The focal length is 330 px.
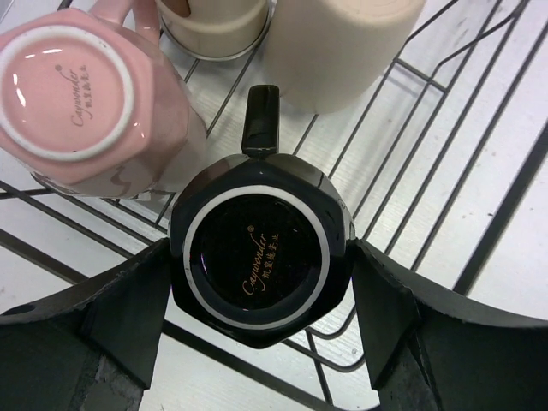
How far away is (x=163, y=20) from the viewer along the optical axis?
0.210m

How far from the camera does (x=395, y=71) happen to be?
0.263 m

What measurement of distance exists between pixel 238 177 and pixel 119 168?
0.046 m

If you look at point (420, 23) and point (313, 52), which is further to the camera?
point (420, 23)

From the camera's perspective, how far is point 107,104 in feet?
0.384

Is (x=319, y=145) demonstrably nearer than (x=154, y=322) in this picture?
No

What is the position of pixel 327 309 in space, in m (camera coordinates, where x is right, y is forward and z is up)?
(0.017, 0.121, -0.037)

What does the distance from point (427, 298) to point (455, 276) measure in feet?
0.746

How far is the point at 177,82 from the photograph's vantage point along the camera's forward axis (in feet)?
0.479

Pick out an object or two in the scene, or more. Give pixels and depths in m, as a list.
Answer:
- black mug [256, 282]: 0.120 m
- pink mug [81, 95]: 0.116 m

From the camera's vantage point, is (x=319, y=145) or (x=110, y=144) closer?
(x=110, y=144)

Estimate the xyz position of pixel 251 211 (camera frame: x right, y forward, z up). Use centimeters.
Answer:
(-1.0, 11.7, -0.1)

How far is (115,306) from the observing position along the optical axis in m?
0.100

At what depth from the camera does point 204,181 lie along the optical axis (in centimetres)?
12.0

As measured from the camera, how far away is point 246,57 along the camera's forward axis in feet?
0.825

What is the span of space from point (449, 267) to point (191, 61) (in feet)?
0.857

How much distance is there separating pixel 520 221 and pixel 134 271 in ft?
0.985

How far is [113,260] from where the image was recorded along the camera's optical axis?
0.248 m
